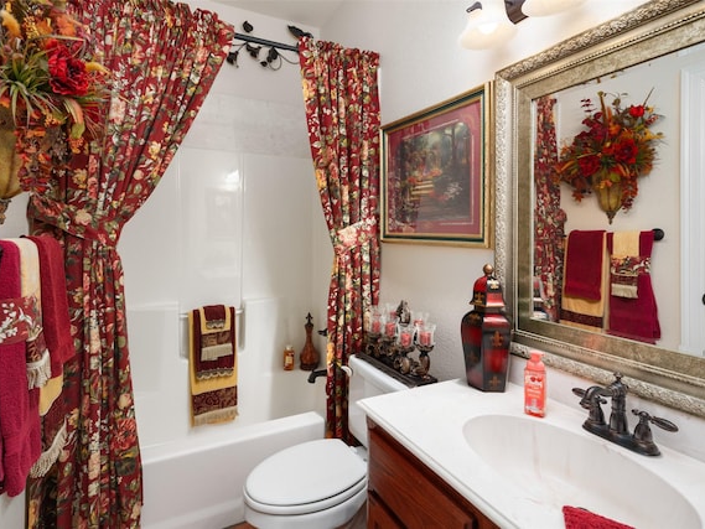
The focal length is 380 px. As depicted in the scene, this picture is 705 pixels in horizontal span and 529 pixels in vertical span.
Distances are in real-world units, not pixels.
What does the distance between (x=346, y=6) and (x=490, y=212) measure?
5.68ft

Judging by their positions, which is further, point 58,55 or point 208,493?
point 208,493

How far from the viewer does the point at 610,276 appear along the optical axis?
1046mm

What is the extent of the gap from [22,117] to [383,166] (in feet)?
4.72

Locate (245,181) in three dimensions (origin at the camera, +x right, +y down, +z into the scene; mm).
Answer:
(-695, -540, 2460)

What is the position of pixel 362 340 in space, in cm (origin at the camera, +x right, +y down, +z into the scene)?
(5, 40, 200)

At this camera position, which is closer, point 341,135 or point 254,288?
point 341,135

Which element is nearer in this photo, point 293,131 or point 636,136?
point 636,136

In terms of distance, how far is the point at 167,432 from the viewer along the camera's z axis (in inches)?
87.5

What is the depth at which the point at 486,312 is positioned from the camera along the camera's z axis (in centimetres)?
126

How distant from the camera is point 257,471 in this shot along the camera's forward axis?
1.47 meters

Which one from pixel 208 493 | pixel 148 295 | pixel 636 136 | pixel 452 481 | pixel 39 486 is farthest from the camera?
pixel 148 295

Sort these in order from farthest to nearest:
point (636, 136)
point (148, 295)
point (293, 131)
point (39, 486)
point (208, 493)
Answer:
point (293, 131), point (148, 295), point (208, 493), point (39, 486), point (636, 136)

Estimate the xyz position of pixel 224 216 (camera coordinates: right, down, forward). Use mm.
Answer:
(-815, -308, 2406)

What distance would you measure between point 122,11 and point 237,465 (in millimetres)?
2014

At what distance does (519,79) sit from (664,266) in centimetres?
73

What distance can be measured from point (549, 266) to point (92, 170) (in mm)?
1690

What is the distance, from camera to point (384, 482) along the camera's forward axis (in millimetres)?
1054

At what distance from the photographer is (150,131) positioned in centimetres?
158

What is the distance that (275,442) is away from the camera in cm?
186

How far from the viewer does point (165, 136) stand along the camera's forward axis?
1.60m

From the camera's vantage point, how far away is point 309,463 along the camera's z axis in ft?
4.98

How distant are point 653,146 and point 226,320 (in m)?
2.16
